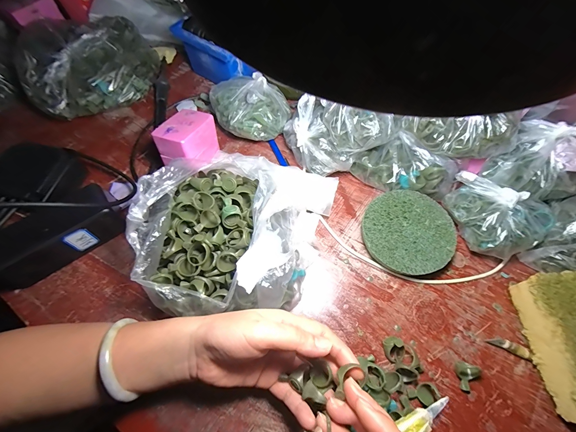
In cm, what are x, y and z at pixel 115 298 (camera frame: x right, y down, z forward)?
(-20.3, 9.7, 31.4)

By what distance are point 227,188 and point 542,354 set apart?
1.226 feet

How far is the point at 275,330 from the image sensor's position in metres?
0.224

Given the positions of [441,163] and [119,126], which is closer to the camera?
[441,163]

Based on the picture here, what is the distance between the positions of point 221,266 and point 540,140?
381mm

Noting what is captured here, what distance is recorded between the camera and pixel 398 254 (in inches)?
12.39

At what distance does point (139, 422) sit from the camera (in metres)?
0.261

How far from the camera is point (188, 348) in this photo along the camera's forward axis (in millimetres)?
234

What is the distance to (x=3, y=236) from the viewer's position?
0.985ft

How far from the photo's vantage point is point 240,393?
0.273 metres

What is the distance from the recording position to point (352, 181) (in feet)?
1.273

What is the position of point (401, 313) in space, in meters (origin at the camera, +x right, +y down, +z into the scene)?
(0.131, 0.112, 0.308)

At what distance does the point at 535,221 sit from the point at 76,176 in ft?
1.905

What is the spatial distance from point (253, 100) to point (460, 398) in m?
0.419

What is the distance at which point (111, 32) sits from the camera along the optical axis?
16.33 inches

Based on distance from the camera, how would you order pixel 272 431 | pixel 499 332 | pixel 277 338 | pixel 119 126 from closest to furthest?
pixel 277 338 → pixel 272 431 → pixel 499 332 → pixel 119 126

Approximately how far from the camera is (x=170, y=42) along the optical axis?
529 mm

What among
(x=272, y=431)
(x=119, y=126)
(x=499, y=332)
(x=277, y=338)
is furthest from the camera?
(x=119, y=126)

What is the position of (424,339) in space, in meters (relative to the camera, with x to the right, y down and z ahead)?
(0.151, 0.136, 0.296)

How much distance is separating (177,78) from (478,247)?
53.4 cm

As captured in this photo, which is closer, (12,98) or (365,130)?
(365,130)

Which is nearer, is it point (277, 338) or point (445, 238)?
point (277, 338)

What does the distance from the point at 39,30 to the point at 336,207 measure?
0.539m
